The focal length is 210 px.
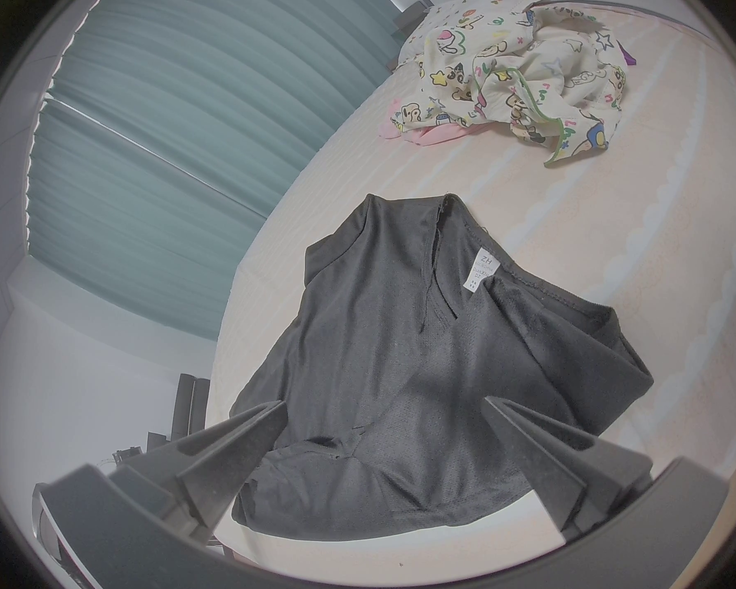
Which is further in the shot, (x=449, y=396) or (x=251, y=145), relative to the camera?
(x=251, y=145)

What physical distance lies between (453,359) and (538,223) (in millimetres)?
128

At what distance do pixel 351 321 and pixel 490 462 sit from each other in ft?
0.591

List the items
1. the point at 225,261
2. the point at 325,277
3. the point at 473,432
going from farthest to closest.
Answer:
the point at 225,261
the point at 325,277
the point at 473,432

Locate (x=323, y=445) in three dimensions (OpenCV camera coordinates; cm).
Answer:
(-4.8, 15.6, 19.3)

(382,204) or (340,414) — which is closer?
(340,414)

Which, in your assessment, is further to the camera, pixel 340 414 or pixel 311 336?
pixel 311 336

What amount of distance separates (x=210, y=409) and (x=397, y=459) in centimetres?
87.4

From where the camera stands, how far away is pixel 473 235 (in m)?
0.157

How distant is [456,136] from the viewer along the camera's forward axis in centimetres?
24.2

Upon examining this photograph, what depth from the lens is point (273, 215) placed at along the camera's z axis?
42.03 inches

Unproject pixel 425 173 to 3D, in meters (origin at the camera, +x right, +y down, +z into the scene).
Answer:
(0.077, -0.165, 0.262)

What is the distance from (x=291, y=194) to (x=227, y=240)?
3.072ft

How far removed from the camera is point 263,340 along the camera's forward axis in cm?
43.6

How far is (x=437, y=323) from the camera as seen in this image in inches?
6.50

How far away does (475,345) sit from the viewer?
0.428ft

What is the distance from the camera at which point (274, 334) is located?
400mm

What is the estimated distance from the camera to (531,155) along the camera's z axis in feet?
0.511

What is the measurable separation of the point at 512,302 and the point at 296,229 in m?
0.574

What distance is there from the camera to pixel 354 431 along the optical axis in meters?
0.175

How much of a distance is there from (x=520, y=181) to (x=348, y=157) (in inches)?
20.20

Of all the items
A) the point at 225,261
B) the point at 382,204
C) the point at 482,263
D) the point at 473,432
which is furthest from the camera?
the point at 225,261

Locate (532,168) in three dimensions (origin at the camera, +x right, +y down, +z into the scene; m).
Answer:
(0.155, -0.122, 0.152)
